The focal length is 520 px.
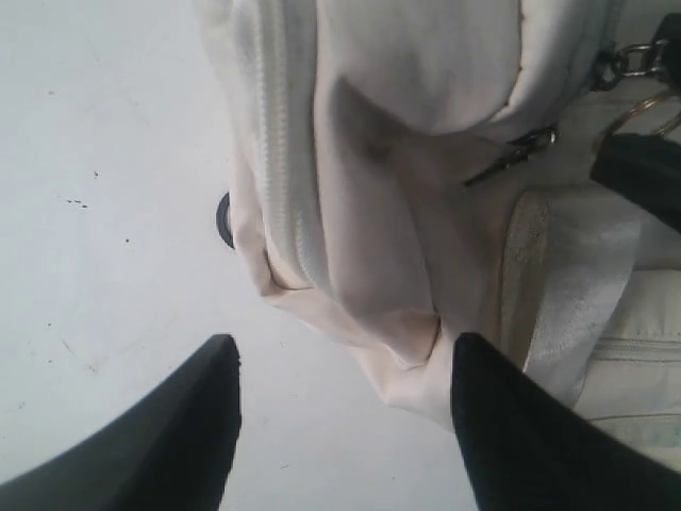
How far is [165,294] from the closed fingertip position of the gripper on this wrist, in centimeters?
16.5

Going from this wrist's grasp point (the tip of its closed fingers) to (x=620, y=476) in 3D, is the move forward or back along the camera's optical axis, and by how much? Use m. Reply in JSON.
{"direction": "back", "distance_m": 0.054}

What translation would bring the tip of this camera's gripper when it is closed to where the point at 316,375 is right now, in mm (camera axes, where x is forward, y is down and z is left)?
(154, 43, 13)

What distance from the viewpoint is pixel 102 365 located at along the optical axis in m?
0.258

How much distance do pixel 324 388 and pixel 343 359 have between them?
0.059ft

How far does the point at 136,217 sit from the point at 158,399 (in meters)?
0.184

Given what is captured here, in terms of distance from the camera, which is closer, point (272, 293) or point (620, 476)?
point (620, 476)

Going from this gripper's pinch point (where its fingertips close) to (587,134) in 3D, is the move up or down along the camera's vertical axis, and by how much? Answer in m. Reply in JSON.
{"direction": "up", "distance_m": 0.072}

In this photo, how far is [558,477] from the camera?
0.243 feet

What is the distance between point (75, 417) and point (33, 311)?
5.6cm

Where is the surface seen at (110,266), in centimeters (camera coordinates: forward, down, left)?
(25.5, 1.7, 11.1)

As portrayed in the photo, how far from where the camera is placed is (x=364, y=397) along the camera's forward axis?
0.278m

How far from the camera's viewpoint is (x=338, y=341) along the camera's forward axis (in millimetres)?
240

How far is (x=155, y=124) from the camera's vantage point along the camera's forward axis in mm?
253

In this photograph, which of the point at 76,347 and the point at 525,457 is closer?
the point at 525,457

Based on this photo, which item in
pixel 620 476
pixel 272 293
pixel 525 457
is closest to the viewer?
pixel 620 476

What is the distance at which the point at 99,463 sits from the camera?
70mm

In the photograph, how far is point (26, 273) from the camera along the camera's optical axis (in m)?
0.249

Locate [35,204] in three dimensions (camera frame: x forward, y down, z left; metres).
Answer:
(0.248, -0.013, 0.142)

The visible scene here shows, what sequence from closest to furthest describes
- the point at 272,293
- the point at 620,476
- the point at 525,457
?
the point at 620,476
the point at 525,457
the point at 272,293

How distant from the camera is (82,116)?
0.812 feet

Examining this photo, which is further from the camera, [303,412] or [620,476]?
[303,412]

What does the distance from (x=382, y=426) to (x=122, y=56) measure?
0.226 meters

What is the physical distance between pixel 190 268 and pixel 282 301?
0.063 metres

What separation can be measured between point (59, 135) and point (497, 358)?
8.96 inches

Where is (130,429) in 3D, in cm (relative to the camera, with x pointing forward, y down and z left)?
(7.9, 2.9, 3.1)

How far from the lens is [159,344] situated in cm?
26.1
